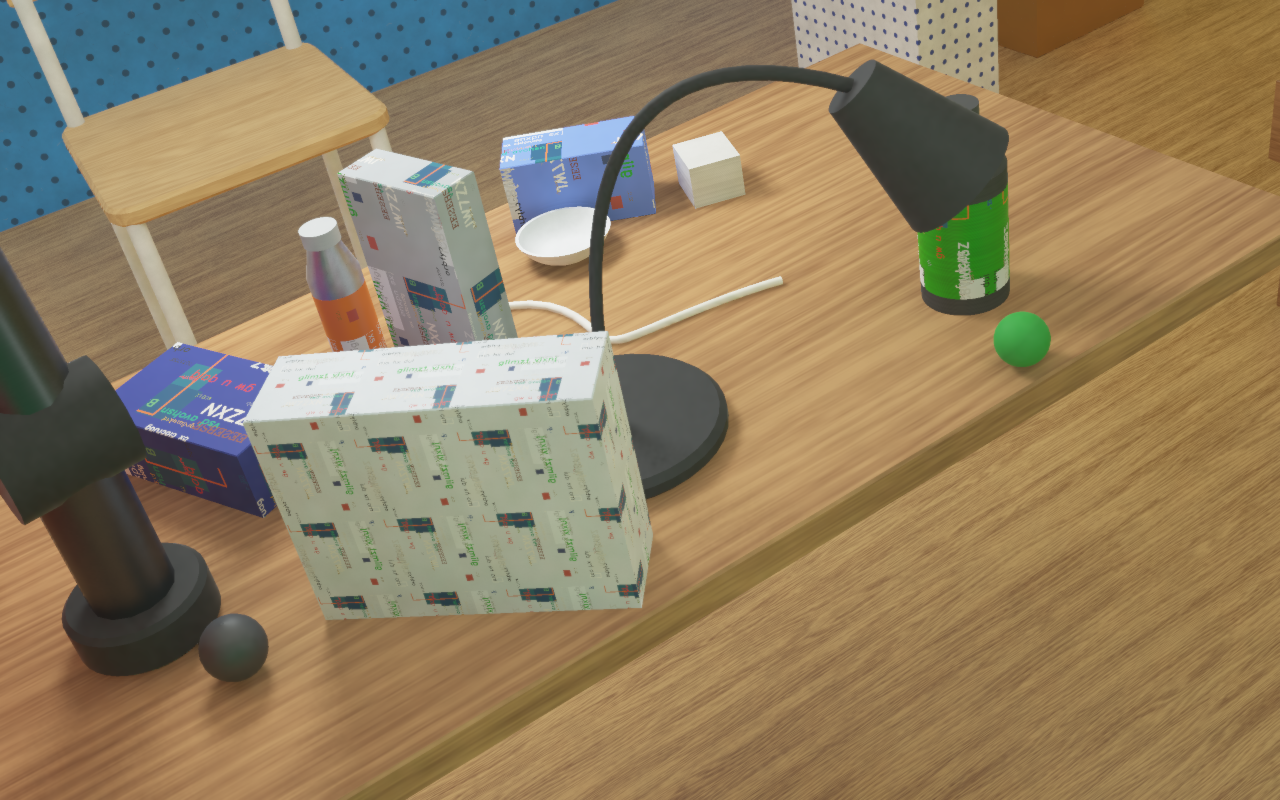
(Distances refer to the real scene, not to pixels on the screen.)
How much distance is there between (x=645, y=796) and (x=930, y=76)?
847mm

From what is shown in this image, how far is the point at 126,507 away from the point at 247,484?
133mm

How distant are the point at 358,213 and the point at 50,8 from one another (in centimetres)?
230.3

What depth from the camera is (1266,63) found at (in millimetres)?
2761

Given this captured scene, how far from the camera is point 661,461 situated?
0.980 m

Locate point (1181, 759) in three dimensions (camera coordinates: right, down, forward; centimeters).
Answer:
(58.3, 38.7, 153.1)

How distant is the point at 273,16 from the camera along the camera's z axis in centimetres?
321.3

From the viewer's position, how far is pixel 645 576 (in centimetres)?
91.2

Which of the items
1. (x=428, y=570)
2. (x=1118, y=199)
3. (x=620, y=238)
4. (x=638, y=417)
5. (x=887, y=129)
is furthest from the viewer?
(x=620, y=238)

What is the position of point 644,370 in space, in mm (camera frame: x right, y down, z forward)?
(3, -22, 1071)

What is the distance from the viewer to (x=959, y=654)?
1.701 meters

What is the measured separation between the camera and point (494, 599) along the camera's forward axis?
35.60 inches

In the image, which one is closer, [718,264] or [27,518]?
[27,518]

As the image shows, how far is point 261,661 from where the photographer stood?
0.892 m

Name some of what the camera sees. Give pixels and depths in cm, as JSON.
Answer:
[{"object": "ball", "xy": [1022, 339], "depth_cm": 99.9}, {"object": "box", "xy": [575, 171], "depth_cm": 127.1}]

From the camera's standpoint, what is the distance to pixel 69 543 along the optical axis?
34.60 inches

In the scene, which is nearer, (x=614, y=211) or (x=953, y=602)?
(x=614, y=211)

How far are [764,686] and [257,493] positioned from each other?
0.856m
